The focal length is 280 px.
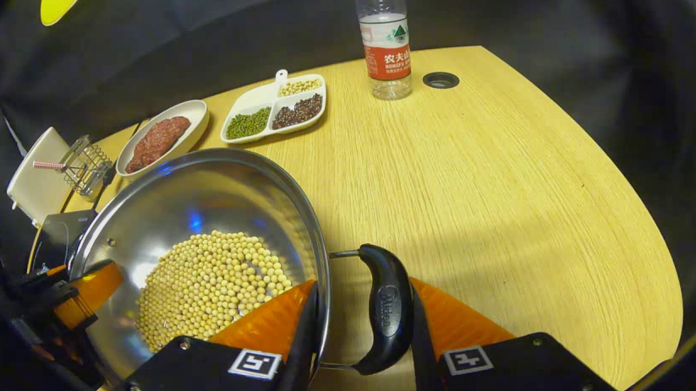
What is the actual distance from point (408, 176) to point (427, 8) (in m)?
0.395

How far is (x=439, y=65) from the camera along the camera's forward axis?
412mm

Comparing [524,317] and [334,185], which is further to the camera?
[334,185]

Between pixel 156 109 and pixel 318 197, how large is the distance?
0.565m

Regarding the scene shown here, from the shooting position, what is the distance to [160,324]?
0.187 m

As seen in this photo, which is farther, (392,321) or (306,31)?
(306,31)

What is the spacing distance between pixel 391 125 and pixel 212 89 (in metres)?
0.430

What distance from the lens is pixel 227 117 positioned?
1.283ft

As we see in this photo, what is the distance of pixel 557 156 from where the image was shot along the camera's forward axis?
23.7 centimetres

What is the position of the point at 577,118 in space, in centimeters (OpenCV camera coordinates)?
(54.4, -19.2, 44.8)

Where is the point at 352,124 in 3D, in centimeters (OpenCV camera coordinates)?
(0.5, -10.5, 34.5)

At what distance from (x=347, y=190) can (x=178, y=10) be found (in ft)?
1.710

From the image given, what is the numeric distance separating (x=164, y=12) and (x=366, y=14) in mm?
428

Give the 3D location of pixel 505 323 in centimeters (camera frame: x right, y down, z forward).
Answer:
(11.3, 11.1, 15.5)

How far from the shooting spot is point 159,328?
18.4 cm

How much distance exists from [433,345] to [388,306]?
0.034 metres

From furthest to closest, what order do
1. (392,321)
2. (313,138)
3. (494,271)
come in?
(313,138), (494,271), (392,321)

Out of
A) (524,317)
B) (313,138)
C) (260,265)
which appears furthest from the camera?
(313,138)

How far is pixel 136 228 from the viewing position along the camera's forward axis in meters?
0.235

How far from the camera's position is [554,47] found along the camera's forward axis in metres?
0.374

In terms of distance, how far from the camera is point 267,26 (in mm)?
399

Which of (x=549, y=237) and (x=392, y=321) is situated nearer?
(x=392, y=321)

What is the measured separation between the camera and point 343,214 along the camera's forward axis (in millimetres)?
255
